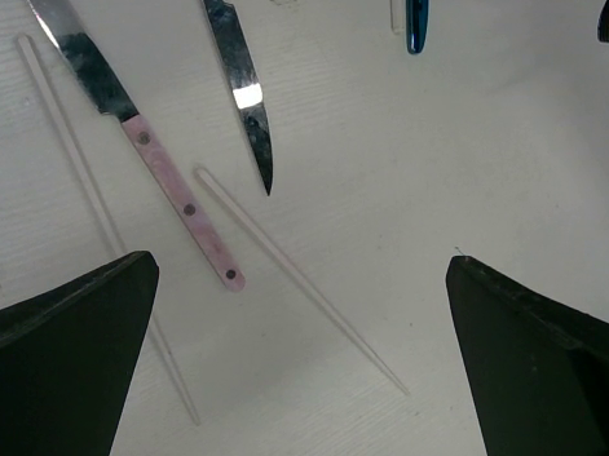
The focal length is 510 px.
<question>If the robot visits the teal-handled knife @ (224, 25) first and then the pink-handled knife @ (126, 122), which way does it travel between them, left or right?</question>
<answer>left</answer>
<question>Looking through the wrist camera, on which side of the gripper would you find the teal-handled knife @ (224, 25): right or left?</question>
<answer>left</answer>
